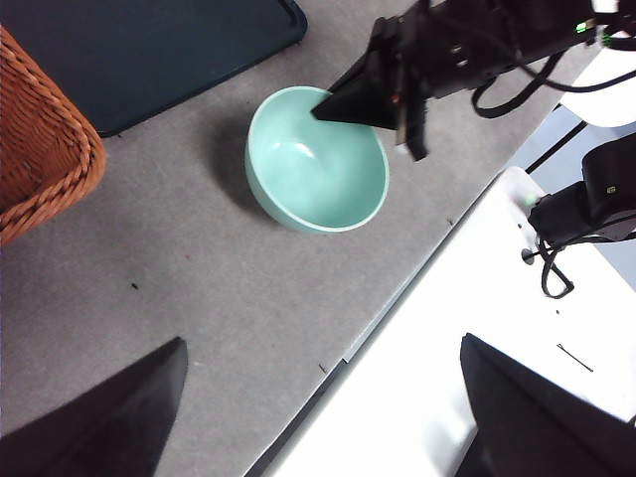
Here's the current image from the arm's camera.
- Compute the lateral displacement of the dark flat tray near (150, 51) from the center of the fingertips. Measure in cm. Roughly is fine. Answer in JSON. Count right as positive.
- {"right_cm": -15}
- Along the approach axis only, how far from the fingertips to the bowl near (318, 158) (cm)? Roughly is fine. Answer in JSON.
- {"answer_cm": 31}
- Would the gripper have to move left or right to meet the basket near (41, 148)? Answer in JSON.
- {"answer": "left"}
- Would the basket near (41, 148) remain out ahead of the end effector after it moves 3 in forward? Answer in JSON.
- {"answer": true}
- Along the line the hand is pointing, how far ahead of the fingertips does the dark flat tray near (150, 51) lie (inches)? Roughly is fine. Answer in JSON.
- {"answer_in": 13}
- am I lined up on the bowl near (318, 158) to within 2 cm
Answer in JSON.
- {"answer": true}
